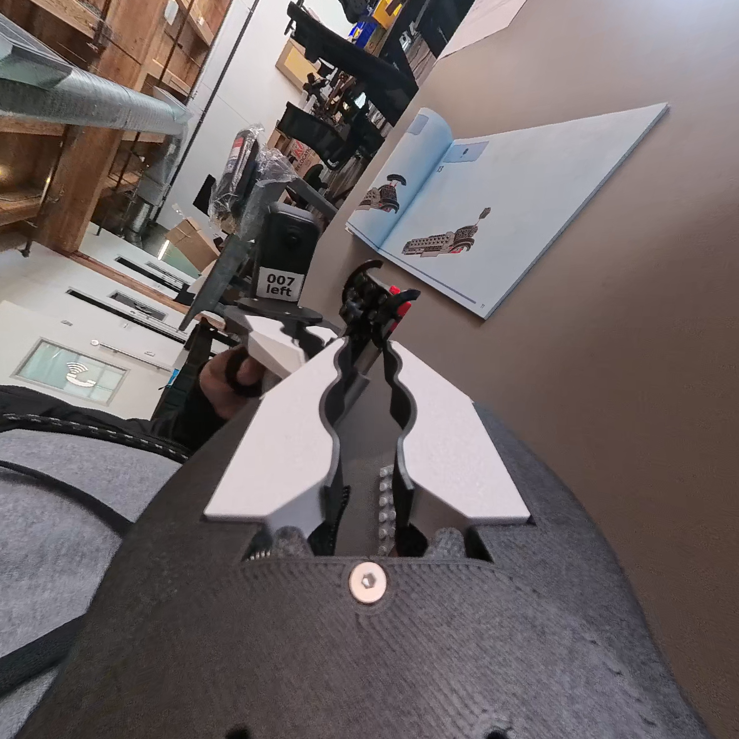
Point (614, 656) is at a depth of 0.047 m.
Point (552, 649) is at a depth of 0.044 m.
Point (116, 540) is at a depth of 0.197 m.
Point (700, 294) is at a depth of 0.108 m.
